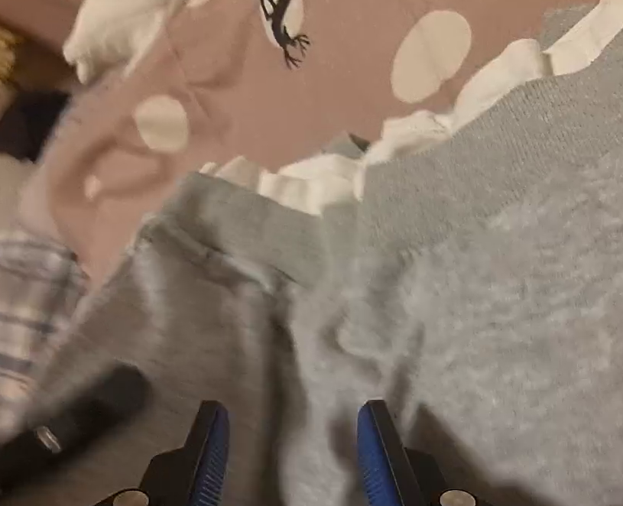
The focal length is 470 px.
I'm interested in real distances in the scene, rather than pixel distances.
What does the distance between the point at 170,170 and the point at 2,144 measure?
1075 millimetres

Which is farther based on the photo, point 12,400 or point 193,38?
point 12,400

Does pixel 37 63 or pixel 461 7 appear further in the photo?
pixel 37 63

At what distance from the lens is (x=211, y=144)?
18.66 inches

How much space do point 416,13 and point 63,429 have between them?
0.299m

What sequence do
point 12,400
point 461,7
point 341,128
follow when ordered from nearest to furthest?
point 461,7, point 341,128, point 12,400

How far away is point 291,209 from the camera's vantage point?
20.7 centimetres

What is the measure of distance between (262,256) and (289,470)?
0.088 m

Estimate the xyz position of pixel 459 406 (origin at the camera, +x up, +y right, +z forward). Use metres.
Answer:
(-0.041, 0.040, 0.117)

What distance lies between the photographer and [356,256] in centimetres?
18.2

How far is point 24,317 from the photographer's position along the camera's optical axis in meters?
0.810

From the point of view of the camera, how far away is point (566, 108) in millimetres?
137

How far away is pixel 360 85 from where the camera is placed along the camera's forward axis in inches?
12.37

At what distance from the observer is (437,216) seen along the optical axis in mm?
167

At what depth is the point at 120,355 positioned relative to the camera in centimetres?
15.1

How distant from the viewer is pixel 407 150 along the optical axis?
194 mm

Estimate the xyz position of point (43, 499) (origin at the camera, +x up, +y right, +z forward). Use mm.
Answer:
(-71, -79, 107)

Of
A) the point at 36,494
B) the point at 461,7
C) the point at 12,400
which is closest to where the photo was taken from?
the point at 36,494

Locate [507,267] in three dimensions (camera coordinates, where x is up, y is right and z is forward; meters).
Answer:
(-0.003, 0.057, 0.128)

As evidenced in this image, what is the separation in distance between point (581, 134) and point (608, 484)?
4.10 inches

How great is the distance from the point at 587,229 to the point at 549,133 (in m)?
0.042

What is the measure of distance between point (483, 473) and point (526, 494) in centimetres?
1.4

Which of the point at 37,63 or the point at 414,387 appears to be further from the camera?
the point at 37,63
